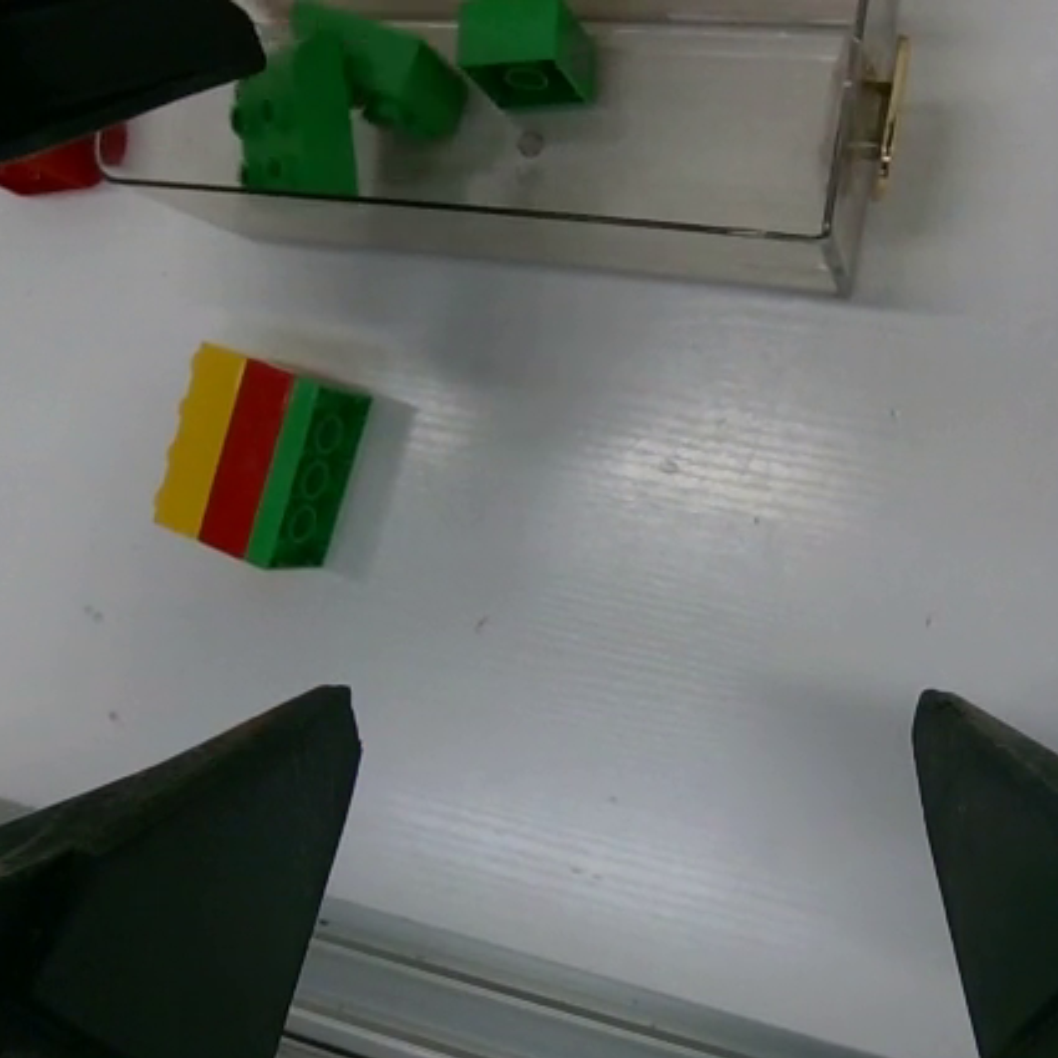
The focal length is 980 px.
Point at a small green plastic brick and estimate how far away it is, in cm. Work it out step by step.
Pixel: (529, 51)
Edges: (459, 56), (596, 56)
Span in the image = 596 - 459 = 137 px
True span ≈ 4.3 cm
Depth = focal length * true span / span in the image = 980 * 4.3 / 137 = 30.8 cm
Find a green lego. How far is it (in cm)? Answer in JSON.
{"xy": [407, 88], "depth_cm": 29.4}
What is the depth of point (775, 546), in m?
0.30
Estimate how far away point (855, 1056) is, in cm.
30.5
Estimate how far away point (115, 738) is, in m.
0.37
